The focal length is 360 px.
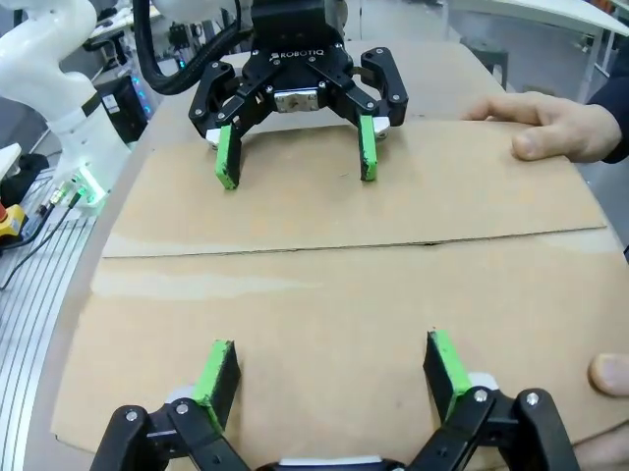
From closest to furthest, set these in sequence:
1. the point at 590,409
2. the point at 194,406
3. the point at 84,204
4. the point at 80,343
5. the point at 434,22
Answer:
the point at 194,406 → the point at 590,409 → the point at 80,343 → the point at 84,204 → the point at 434,22

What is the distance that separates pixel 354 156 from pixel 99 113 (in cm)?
55.3

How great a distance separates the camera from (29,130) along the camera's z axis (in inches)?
88.76

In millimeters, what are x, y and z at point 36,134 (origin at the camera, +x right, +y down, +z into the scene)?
(-2477, -948, 2328)

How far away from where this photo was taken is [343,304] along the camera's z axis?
16.7cm

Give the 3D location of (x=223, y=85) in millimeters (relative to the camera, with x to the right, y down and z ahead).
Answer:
(-74, -122, 251)

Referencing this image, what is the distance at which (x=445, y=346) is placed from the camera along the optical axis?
124 millimetres

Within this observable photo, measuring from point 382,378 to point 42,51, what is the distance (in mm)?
636

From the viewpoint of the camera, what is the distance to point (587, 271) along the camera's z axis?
160 mm

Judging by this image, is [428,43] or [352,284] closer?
[352,284]

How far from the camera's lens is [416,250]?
7.21 inches

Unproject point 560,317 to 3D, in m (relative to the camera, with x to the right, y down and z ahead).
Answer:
(0.121, 0.037, 0.148)

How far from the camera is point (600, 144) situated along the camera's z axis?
8.77 inches

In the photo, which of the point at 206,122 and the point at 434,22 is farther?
the point at 434,22

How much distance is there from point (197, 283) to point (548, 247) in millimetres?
196

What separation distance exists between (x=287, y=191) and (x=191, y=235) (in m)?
0.065

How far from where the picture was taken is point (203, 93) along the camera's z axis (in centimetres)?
24.1

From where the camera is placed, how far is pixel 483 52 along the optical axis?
174.1cm

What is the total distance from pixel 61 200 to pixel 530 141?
75.7 centimetres

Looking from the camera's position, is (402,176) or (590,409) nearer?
(590,409)

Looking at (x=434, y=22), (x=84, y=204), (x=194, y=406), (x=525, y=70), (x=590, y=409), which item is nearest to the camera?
(x=194, y=406)

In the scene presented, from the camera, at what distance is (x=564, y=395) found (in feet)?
0.406

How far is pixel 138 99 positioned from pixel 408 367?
7.298ft
